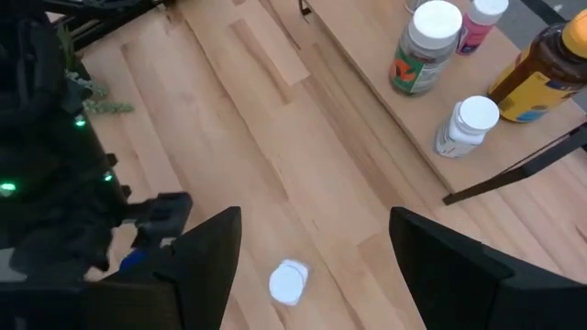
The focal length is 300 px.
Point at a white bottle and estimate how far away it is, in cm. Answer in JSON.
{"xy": [473, 118], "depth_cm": 31.3}
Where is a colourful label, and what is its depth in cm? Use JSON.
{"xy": [541, 93], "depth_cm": 31.7}
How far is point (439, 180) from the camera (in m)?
0.427
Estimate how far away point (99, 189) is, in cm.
27.1
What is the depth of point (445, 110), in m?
0.408
